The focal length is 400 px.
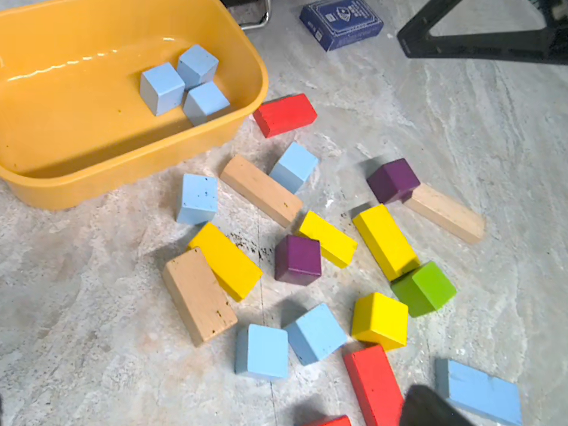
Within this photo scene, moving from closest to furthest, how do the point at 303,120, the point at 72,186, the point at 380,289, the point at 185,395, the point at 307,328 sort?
the point at 72,186, the point at 185,395, the point at 307,328, the point at 380,289, the point at 303,120

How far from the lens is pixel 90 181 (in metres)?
0.269

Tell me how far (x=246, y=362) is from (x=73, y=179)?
0.549 ft

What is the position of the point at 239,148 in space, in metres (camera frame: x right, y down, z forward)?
(-0.047, -0.060, 0.394)

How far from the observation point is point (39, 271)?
0.920ft

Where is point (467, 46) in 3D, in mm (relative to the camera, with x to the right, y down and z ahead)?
(87, -77, 214)

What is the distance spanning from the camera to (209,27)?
0.389 metres

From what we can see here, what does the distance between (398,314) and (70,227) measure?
268mm

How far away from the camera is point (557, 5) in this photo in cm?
18.2

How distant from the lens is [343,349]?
1.161 ft

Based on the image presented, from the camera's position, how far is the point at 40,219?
0.293 meters

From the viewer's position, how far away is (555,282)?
0.471 metres

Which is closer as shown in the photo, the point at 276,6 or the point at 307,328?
the point at 307,328

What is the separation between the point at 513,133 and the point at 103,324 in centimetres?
51.3

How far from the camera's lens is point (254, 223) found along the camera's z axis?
367mm

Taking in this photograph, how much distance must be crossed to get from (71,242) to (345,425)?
0.764 feet

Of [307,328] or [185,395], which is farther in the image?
[307,328]

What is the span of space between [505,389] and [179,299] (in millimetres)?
269

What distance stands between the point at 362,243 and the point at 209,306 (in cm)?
16.9

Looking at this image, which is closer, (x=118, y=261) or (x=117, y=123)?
(x=118, y=261)

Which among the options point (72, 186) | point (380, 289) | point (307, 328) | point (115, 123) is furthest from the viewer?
point (380, 289)

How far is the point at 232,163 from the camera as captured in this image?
1.204ft

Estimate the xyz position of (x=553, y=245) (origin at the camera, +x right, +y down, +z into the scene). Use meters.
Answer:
(0.271, 0.027, 0.492)
